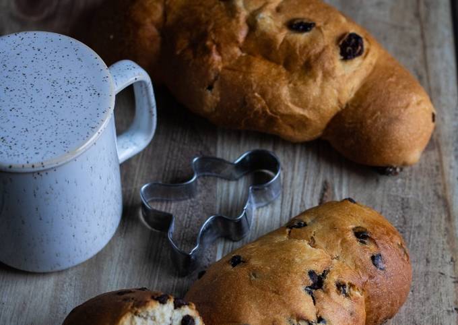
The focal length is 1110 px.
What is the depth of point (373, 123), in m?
0.58
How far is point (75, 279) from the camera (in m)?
0.56
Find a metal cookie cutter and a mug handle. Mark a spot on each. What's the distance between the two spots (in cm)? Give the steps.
Metal cookie cutter: at (214, 221), depth ≈ 57.2 cm
Mug handle: at (142, 108), depth ≈ 57.3 cm
Gap in the image plane ≈ 6.9 cm
Depth gap = 57.3 − 57.2 = 0.1 cm
Total distance = √(gap in the image plane² + depth gap²) = √(6.9² + 0.1²) = 6.9 cm
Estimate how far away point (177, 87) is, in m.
0.60
